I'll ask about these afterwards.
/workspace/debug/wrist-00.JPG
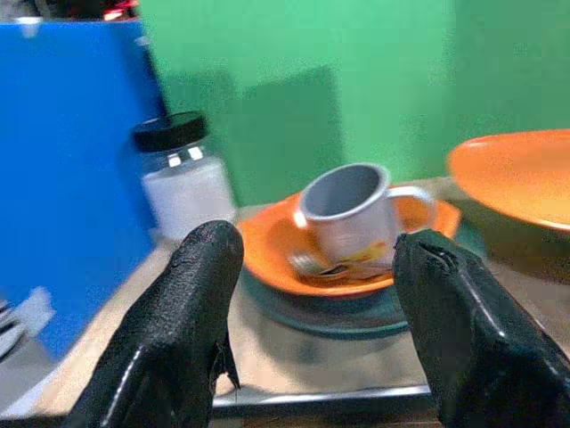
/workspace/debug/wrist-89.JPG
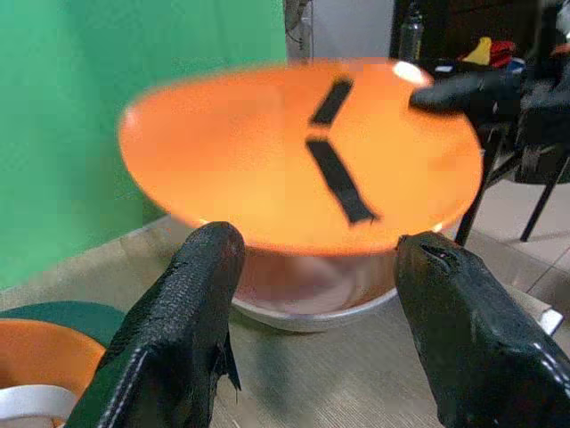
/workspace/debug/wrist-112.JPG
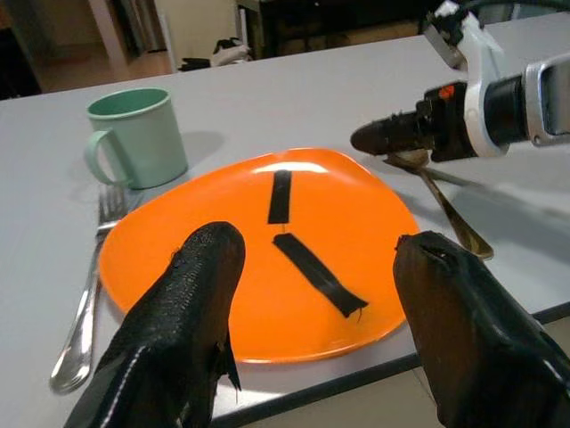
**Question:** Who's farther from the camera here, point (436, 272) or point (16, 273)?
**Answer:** point (16, 273)

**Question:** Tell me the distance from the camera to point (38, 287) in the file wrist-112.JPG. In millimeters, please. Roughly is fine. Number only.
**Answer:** 268

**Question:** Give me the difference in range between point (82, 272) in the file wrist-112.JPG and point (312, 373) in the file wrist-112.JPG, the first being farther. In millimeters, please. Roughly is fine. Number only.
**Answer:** 84

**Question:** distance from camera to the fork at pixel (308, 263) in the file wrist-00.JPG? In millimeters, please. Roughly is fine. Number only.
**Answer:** 341

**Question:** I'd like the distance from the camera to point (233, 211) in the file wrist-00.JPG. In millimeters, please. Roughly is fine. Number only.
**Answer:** 516

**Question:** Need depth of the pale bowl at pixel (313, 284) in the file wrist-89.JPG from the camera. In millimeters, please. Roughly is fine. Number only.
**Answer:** 295

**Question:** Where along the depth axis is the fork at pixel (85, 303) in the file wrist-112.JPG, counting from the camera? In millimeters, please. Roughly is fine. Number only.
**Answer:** 248

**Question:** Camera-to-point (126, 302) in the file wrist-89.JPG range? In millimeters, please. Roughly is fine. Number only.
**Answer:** 308

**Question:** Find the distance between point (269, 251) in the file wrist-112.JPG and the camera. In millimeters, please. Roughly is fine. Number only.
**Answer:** 271

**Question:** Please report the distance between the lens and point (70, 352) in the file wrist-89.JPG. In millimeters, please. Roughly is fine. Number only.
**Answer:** 202

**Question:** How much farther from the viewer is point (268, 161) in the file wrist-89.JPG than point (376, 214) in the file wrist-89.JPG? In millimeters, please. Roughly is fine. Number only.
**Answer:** 39

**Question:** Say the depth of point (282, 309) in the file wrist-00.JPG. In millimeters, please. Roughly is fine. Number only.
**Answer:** 303

